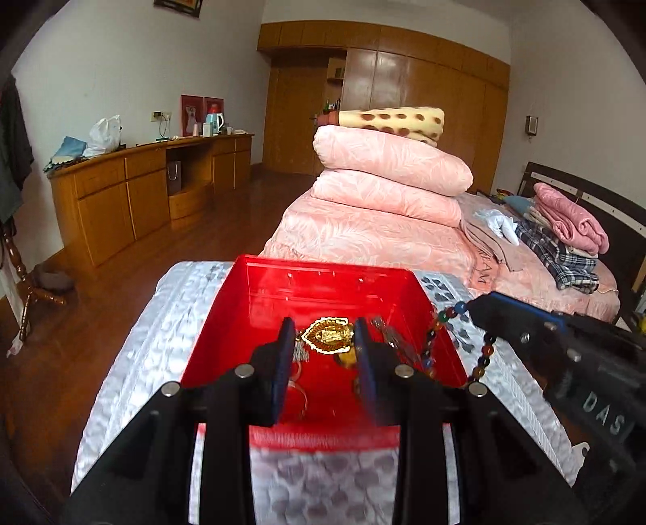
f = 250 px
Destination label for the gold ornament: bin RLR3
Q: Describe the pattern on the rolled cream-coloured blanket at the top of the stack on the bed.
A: Brown spots
Q: Please report the distance between the lens and the red tray at [226, 315]. Answer in meters. No need to be exact. Just the number.
A: 0.27
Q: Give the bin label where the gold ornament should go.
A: The gold ornament should go to bin RLR3.
Q: Find the distance between the grey-leafed quilt at [141, 355] and the camera. Answer in meters. No need to be exact. Just the number.
A: 0.22
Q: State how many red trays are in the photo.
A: One
Q: Camera distance of the spot at pixel [365, 124], in meters? No need to be exact. Just the number.
A: 0.86
Q: quick q: the spot at pixel [200, 82] under 0.8 m from the cam?
A: Nope
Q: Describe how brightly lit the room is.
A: The room is fairly brightly lit, with the pale walls clearly visible.
